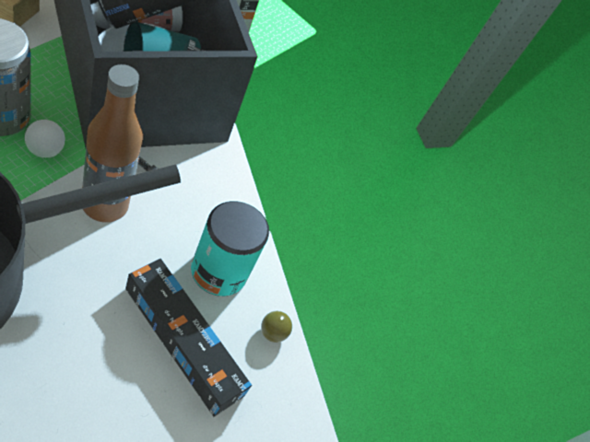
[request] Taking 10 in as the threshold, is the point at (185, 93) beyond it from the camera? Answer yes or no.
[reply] yes
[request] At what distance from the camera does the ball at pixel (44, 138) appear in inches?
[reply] 34.2 in
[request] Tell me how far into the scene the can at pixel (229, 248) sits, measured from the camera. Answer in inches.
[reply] 30.9 in
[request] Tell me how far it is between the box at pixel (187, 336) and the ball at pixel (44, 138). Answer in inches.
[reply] 12.2 in
